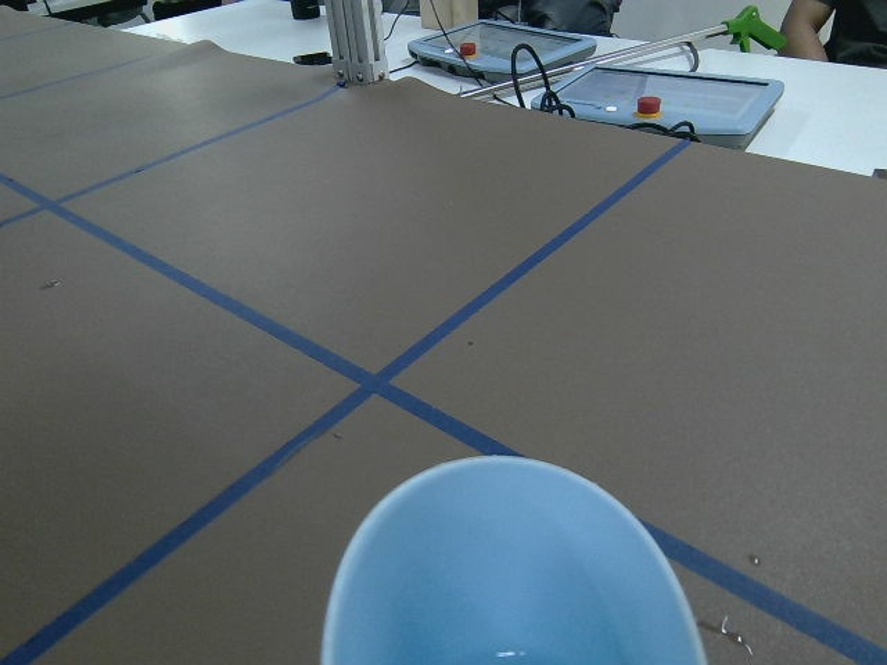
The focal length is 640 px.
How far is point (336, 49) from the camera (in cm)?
74.7
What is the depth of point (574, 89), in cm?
91.9
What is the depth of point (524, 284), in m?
0.409
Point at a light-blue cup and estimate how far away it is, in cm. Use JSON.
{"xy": [494, 560], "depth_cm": 18.2}
